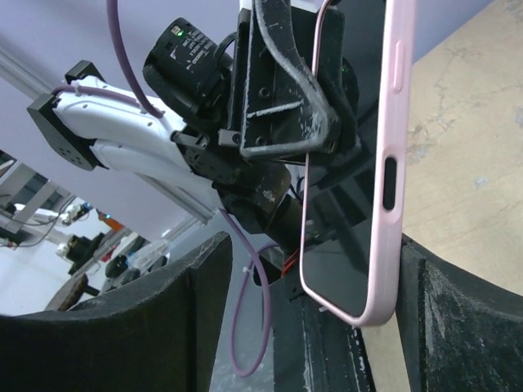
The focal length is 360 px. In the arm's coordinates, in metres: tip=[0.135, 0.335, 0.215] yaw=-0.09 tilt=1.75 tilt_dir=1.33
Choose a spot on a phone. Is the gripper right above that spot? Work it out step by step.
Phone: at (344, 204)
Spot straight below the gripper: (325, 252)
Error right in the picture ≈ 0.020 m
Error up in the picture ≈ 0.005 m
Picture right, in the arm's axes = (cos(yaw), sin(yaw)) = (cos(-0.09), sin(-0.09)) = (0.996, -0.090)
Picture up, in the arm's axes = (-sin(yaw), cos(yaw)) = (0.090, 0.996)
Move = error right × picture right + error up × picture up = 0.020 × (0.996, -0.090) + 0.005 × (0.090, 0.996) = (0.020, 0.003) m
New position = tip + move = (0.135, 0.335) + (0.020, 0.003) = (0.155, 0.338) m
Length of the move = √(0.020² + 0.003²) = 0.02022 m
Lined up (within 0.02 m)? 0.02022 ≥ 0.02, so no
